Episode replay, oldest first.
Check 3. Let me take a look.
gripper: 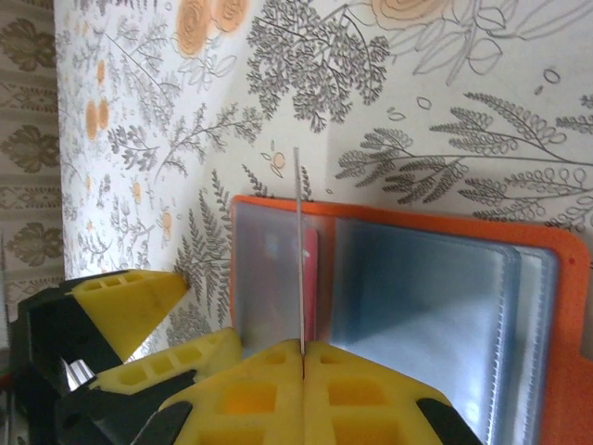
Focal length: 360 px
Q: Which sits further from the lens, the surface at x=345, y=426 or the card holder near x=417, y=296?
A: the card holder near x=417, y=296
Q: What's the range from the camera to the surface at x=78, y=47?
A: 385 mm
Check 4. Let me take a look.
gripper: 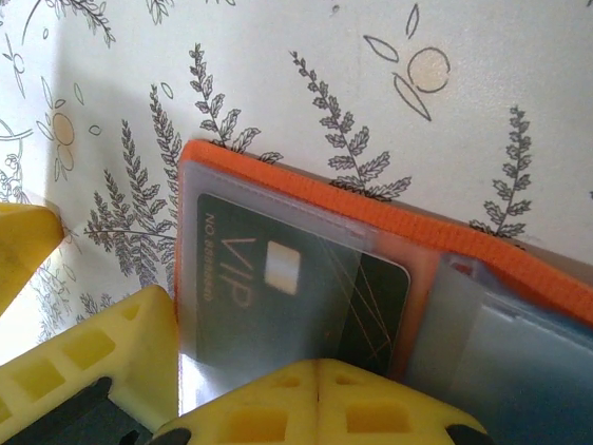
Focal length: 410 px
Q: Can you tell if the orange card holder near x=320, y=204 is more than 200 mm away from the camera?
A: no
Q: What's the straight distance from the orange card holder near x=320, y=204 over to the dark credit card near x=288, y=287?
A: 22 mm
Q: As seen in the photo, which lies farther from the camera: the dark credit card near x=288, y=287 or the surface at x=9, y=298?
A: the surface at x=9, y=298
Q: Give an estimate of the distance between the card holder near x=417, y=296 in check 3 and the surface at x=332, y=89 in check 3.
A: 85 mm
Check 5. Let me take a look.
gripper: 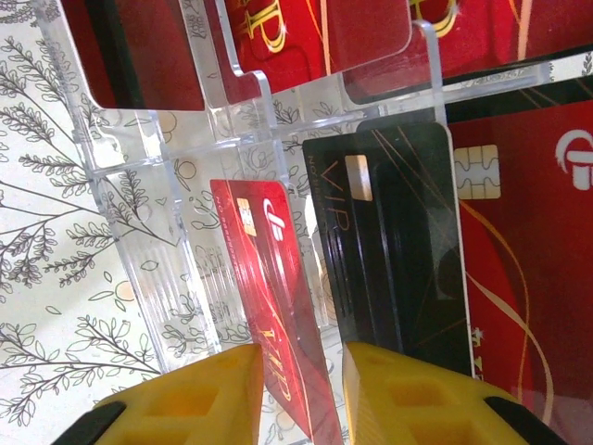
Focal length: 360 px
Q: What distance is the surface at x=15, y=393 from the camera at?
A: 142 mm
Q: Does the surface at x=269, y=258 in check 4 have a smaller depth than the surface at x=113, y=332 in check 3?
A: yes
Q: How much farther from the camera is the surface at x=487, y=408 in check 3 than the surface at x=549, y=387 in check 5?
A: 23 mm
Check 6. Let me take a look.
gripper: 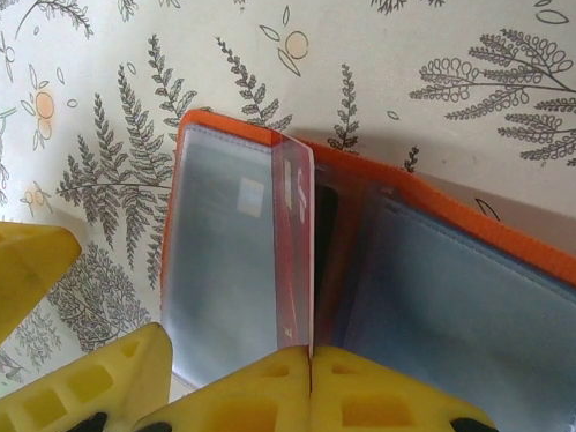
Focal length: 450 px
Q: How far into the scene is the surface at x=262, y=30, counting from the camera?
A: 127 mm
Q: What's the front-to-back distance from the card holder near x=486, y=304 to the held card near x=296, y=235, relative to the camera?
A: 26 mm
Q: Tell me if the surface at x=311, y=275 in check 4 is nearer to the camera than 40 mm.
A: no
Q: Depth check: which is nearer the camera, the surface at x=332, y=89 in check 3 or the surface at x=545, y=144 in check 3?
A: the surface at x=545, y=144 in check 3
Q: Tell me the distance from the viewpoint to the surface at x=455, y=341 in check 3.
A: 106 mm
